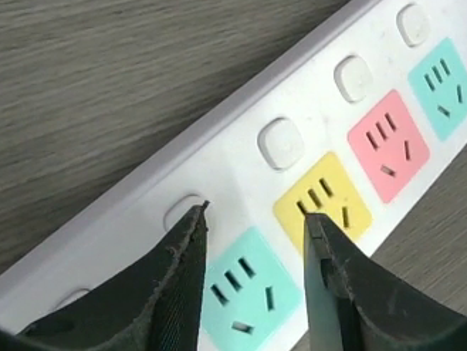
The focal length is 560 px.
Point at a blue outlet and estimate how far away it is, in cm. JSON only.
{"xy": [251, 294], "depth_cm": 18.1}
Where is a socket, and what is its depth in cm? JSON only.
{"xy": [388, 144], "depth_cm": 21.8}
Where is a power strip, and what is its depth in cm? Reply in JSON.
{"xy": [344, 131], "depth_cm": 20.5}
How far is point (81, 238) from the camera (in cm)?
15.7
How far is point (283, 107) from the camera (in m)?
0.191
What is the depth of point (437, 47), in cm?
23.6
